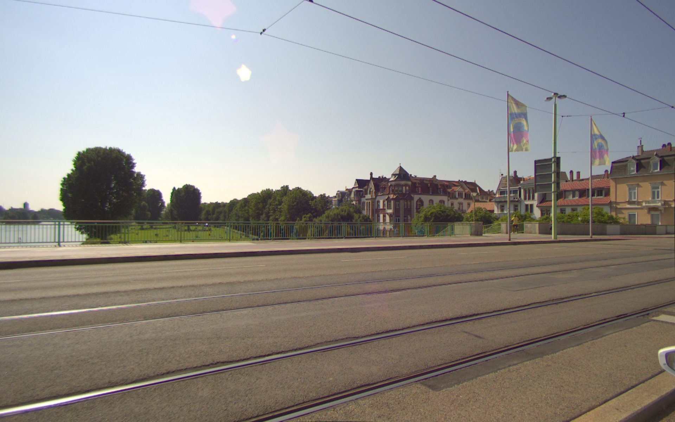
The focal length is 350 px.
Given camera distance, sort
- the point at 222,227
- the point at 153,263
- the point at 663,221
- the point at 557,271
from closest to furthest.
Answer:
the point at 557,271, the point at 153,263, the point at 222,227, the point at 663,221

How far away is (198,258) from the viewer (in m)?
12.0

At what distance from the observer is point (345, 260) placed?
11746mm

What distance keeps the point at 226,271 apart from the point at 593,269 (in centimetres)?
1013

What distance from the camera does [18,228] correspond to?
14.6m

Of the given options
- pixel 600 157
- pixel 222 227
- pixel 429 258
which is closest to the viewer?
pixel 429 258

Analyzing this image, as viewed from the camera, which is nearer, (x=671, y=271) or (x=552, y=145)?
(x=671, y=271)

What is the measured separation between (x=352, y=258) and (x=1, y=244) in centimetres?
1398

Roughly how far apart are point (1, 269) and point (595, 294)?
14.3 metres

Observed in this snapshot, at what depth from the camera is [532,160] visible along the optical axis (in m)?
28.3

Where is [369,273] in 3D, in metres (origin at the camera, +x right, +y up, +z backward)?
(0.70, -1.39, -8.29)

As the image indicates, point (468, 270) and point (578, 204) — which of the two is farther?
point (578, 204)

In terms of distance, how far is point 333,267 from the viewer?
993 centimetres

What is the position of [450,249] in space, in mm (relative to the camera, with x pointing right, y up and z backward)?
(5288, -1646, -16602)

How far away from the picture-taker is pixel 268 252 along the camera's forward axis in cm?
1461

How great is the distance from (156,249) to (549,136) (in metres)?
27.7

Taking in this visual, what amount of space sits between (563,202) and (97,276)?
69.5m

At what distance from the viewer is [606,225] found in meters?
38.3

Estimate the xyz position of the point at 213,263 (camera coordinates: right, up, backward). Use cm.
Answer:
(-399, -152, -1091)

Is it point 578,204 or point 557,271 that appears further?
point 578,204

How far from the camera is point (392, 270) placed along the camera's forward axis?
29.1ft

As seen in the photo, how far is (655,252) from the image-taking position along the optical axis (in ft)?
48.8

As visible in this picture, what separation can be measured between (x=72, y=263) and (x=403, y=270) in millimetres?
10232
